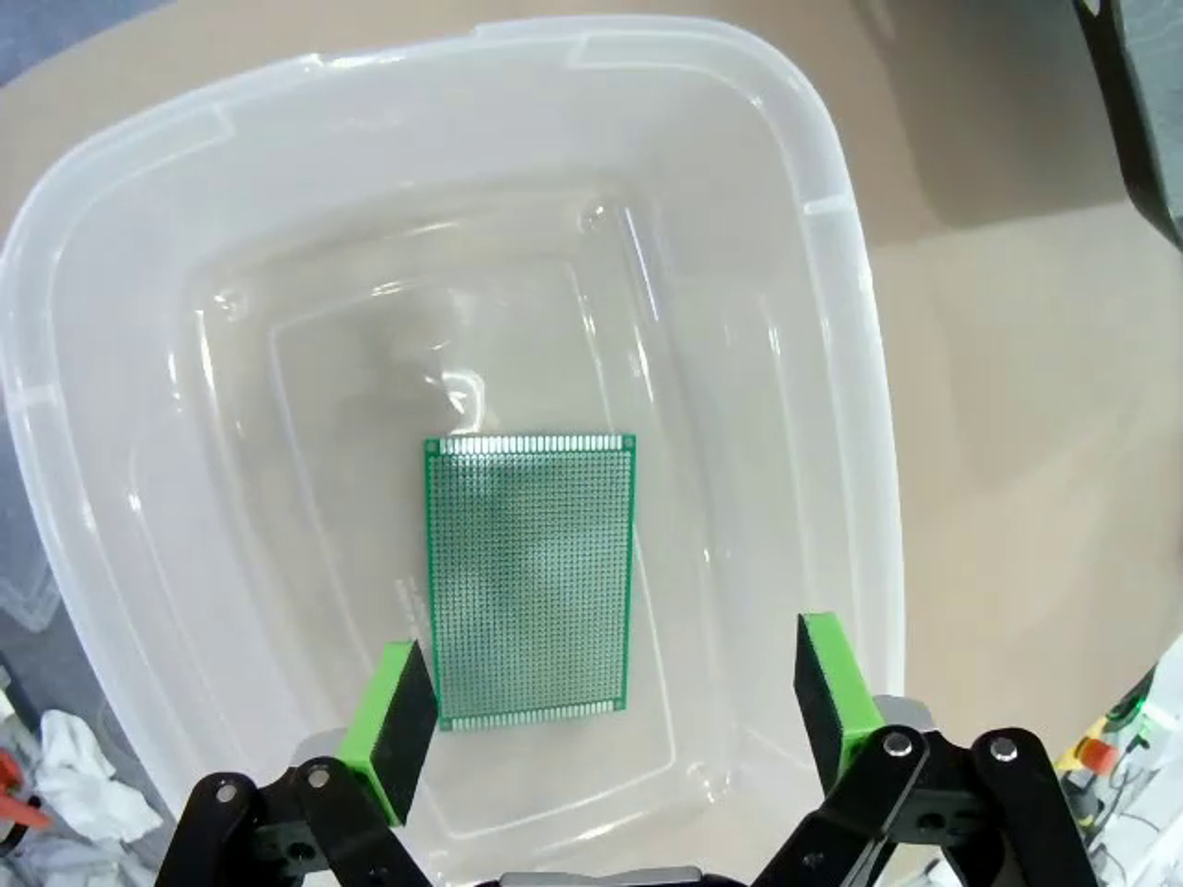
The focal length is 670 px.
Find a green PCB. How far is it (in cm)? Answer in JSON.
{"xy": [527, 509], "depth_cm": 25.4}
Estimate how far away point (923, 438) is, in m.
0.307
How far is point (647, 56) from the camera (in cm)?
14.7
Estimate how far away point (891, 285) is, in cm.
28.7
